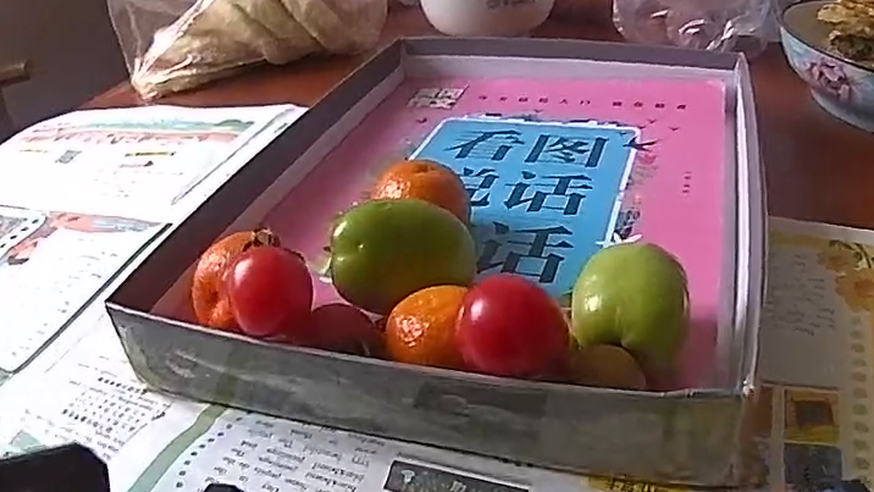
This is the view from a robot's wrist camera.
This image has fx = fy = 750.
**Question:** Ignore everything else; how wide is the green fruit at x=632, y=291?
a: 0.7 inches
b: 1.0 inches
c: 1.5 inches
d: 2.2 inches
**Answer:** c

**Question:** Tell me the distance from the camera to the red tomato at x=510, y=330.
a: 8.1 inches
b: 4.7 inches
c: 13.8 inches
**Answer:** a

**Question:** Not the length, the width: how wide is the red tomato at x=510, y=330?
a: 4.1 inches
b: 1.2 inches
c: 2.2 inches
**Answer:** b

**Question:** What depth would a depth sensor at the camera report for the green fruit at x=632, y=291?
a: 9.0 inches
b: 5.8 inches
**Answer:** a

